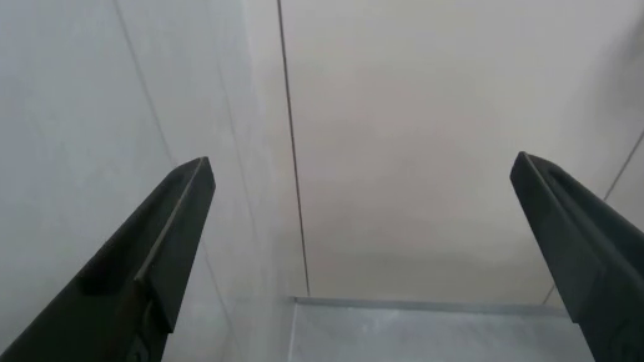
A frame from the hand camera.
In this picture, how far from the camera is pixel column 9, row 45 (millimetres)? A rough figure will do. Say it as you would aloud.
One hundred fifty-nine millimetres
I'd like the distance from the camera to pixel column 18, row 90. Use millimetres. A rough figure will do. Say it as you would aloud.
One hundred sixty-four millimetres
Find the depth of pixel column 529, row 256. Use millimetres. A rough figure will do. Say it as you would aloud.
Five hundred ninety-two millimetres
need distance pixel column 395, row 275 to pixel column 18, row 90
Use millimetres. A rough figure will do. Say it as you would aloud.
Five hundred sixty-four millimetres
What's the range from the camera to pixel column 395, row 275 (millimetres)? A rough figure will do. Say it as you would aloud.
Six hundred forty-one millimetres
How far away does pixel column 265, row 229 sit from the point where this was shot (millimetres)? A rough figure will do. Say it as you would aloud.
Five hundred sixteen millimetres
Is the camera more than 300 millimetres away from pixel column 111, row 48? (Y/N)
N
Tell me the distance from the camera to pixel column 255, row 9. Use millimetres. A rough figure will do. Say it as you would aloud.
Three hundred seventy millimetres
